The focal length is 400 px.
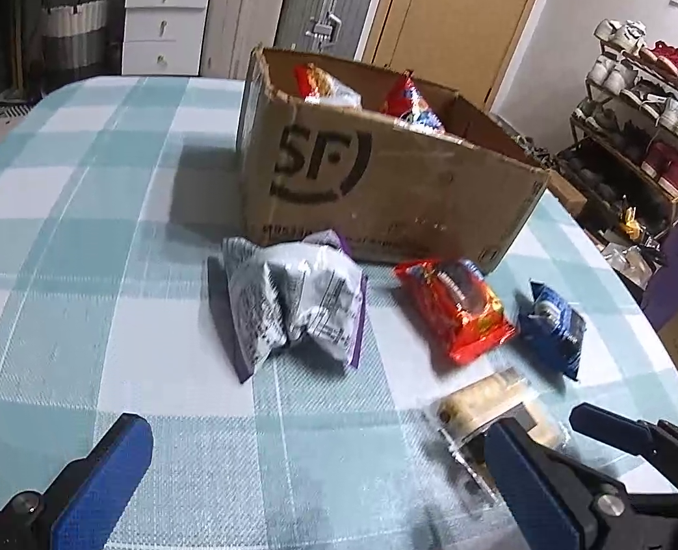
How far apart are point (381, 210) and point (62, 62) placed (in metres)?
1.797

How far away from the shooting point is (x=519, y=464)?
0.088m

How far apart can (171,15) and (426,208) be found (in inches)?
63.52

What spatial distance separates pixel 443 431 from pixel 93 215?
27.1 centimetres

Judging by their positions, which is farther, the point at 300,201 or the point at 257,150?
the point at 300,201

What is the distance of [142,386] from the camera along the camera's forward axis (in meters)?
0.172

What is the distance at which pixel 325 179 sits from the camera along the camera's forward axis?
0.227 m

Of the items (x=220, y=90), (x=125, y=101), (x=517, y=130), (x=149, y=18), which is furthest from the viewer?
(x=517, y=130)

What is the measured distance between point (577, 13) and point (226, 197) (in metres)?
2.504

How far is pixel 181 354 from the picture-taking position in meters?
0.192

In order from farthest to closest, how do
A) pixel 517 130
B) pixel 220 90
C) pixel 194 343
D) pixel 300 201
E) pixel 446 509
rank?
pixel 517 130 → pixel 220 90 → pixel 300 201 → pixel 194 343 → pixel 446 509

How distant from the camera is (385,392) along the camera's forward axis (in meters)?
0.209

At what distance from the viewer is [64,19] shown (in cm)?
109.4

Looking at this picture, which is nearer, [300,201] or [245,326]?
[245,326]

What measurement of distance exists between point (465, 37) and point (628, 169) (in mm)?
1277

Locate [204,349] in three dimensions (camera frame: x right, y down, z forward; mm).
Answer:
(-70, 38, 198)

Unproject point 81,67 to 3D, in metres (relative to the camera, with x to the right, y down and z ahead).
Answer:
(-1.099, -0.934, 1.307)

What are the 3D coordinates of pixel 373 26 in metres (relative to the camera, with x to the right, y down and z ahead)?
(0.207, -1.395, 1.930)

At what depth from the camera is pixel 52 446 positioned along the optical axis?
0.134 m

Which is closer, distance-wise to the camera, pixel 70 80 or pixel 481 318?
pixel 481 318

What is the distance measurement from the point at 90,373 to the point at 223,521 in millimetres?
98

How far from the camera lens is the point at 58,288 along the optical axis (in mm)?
196

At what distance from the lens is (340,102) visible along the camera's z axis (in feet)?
0.894
